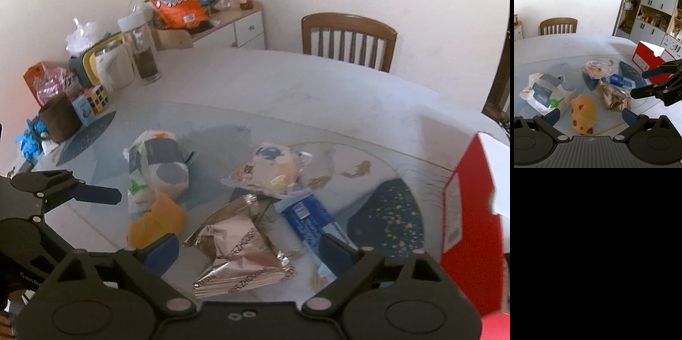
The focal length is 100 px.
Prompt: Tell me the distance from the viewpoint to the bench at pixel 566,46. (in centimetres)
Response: 42

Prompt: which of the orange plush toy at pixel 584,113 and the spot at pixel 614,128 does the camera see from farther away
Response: spot at pixel 614,128

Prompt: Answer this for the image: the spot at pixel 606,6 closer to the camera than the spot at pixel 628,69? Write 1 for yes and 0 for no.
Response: 0

